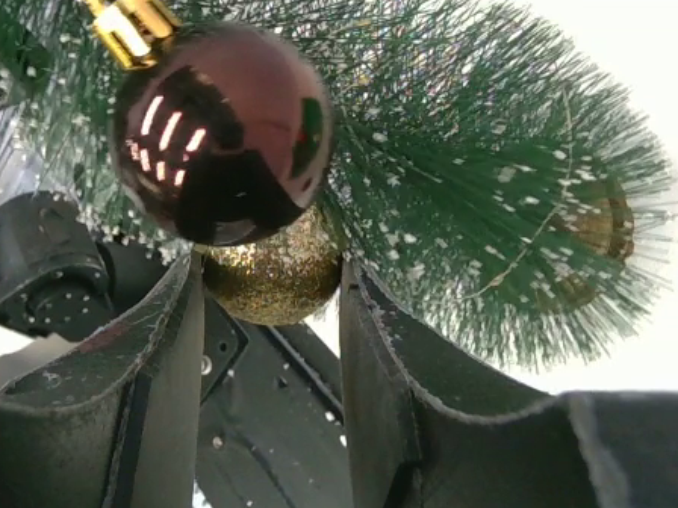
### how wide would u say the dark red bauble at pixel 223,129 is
approx. 3.5 cm

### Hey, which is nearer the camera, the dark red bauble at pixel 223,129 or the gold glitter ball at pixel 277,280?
the dark red bauble

